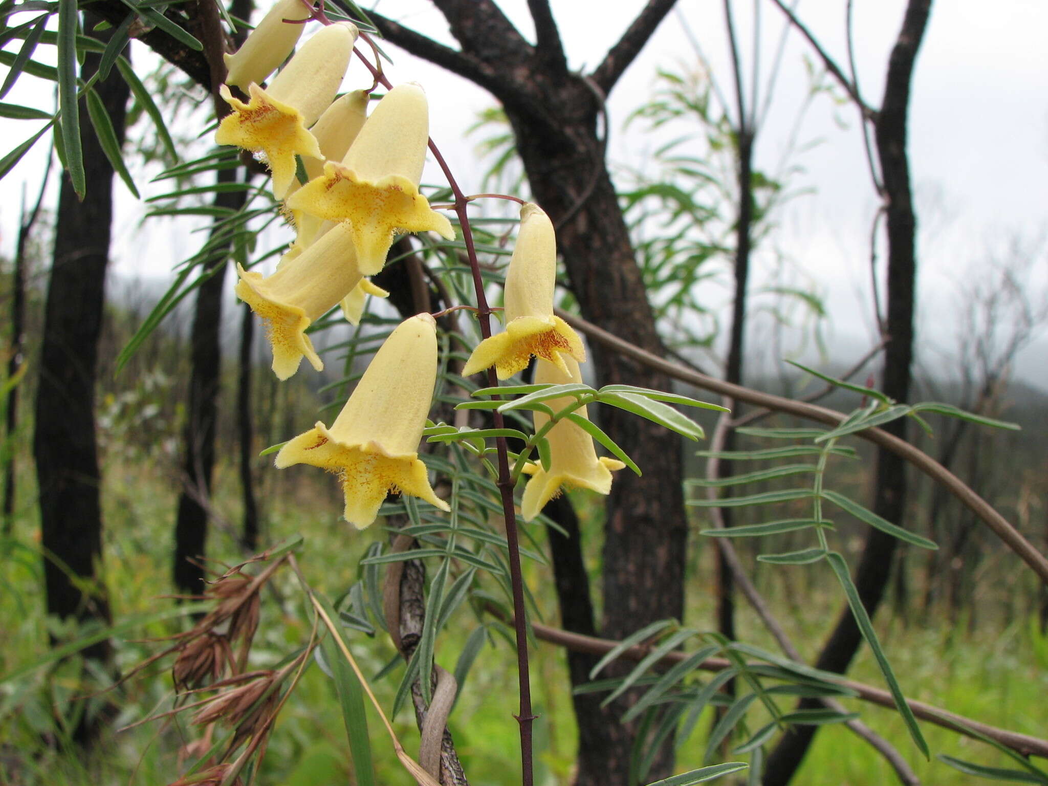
Planning a pinch grasp on the flower tube at (378, 427): how wide is it, in inches? Leave out the unit. 0.6
What distance separates the flower tube at (378, 427) from the camera, in inches? Leave out the unit. 4.1
Okay, and how long is the slender green leaf at (876, 648), in inches? Leave out the unit. 1.2
Compute the real length of the flower tube at (378, 427). In inches, please. Leave out the unit. 0.9
